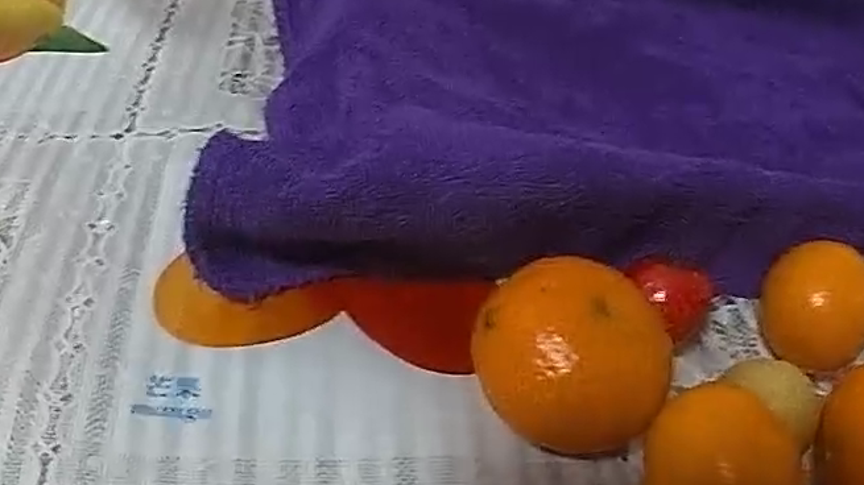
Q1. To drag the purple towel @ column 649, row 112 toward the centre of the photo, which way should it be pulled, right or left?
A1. left

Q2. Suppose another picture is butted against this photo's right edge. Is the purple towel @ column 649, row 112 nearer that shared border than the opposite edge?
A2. yes

